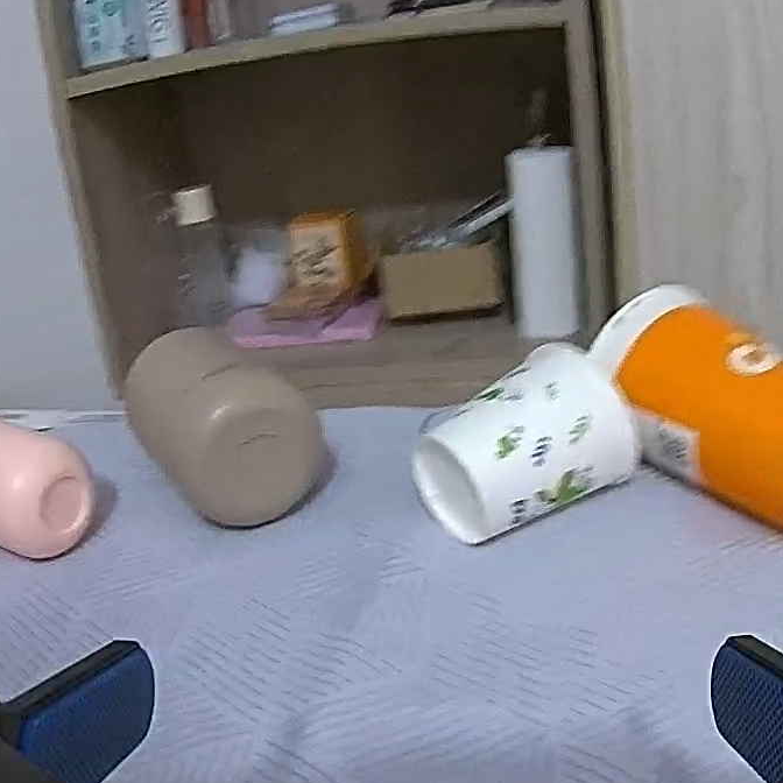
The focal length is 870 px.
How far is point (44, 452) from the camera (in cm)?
38.6
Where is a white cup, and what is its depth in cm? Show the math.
Position in the image: (540, 439)
Endpoints: (416, 485), (620, 397)
Size in the image = sqrt((620 - 416)^2 + (485 - 397)^2) = 222 px
True size ≈ 10.0 cm
Distance = focal length * true size / size in the image = 870 * 10.0 / 222 = 39.2 cm
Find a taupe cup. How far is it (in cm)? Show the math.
Position in the image: (228, 429)
Endpoints: (168, 476), (276, 374)
Size in the image = sqrt((276 - 168)^2 + (476 - 374)^2) = 149 px
True size ≈ 7.1 cm
Distance = focal length * true size / size in the image = 870 * 7.1 / 149 = 41.5 cm
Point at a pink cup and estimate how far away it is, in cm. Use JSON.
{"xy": [15, 487], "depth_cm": 37.7}
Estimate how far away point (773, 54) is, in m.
0.578
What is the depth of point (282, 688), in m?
0.306
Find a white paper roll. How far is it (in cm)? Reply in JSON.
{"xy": [545, 272], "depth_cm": 81.3}
